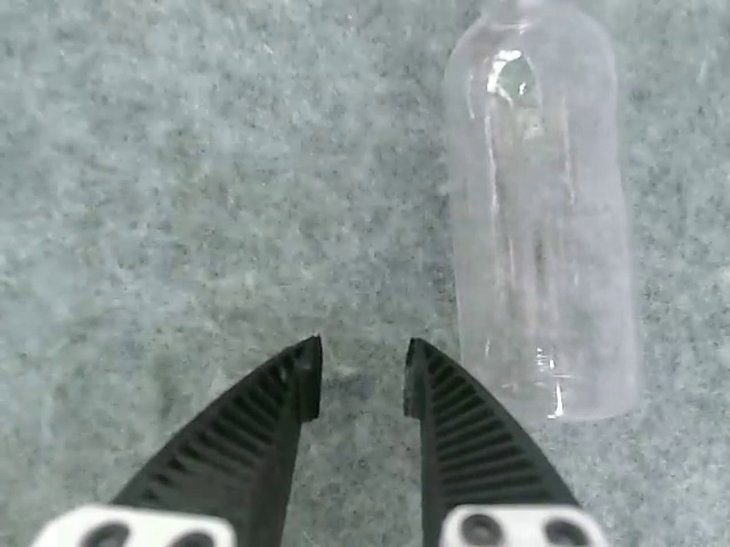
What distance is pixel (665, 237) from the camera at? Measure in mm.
162

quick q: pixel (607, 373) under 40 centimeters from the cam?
Yes

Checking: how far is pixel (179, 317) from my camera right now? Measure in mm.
126

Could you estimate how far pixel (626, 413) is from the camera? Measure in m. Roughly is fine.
0.16

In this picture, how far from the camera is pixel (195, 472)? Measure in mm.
87

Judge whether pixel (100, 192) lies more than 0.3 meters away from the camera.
No

